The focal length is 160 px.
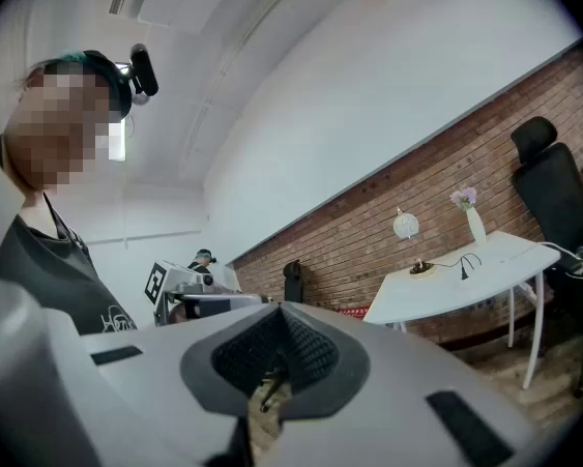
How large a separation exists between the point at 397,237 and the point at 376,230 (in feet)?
0.508

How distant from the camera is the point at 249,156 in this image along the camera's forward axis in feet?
5.600

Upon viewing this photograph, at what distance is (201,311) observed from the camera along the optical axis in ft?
0.486

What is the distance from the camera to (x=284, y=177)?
1401mm

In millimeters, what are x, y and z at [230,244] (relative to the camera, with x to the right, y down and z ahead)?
(-914, 177, 2239)

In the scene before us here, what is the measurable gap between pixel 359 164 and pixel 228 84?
1762mm

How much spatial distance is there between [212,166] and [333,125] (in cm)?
221.6

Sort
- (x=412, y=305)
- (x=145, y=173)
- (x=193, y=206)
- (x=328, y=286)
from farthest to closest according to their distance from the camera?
(x=193, y=206) > (x=145, y=173) > (x=328, y=286) > (x=412, y=305)

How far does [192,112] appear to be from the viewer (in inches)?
55.97

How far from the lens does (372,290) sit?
1.137 meters

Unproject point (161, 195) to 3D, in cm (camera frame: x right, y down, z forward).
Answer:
(-234.1, -67.9, 223.3)

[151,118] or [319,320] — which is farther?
[151,118]

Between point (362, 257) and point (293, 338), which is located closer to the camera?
point (293, 338)

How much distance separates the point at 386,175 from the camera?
38.61 inches

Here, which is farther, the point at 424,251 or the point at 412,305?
the point at 424,251

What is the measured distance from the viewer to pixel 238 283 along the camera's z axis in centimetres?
251.3

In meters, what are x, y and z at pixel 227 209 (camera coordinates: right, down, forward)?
(-0.950, -0.352, 2.185)

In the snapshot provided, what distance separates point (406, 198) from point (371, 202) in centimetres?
24.8

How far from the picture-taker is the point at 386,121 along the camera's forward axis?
0.792 m

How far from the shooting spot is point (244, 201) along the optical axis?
1860mm

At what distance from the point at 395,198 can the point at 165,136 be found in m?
2.714

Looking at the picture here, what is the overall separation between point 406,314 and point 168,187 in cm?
351.4

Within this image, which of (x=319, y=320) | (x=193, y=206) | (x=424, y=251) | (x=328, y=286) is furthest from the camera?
(x=193, y=206)
